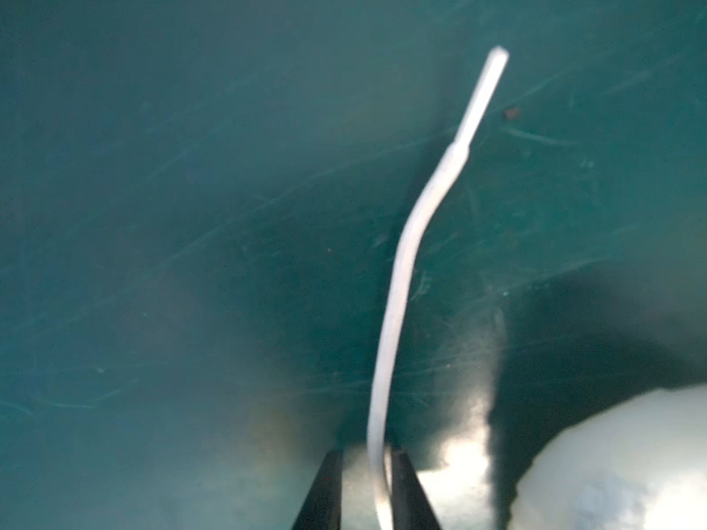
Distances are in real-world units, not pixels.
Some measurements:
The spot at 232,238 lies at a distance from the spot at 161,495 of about ten centimetres.
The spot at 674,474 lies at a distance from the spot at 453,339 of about five centimetres.
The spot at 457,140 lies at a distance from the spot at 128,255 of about ten centimetres.
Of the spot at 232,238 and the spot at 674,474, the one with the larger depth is the spot at 232,238.
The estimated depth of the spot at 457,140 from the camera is eight centimetres.
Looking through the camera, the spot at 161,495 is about eleven centimetres away.
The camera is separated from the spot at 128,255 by ten centimetres.
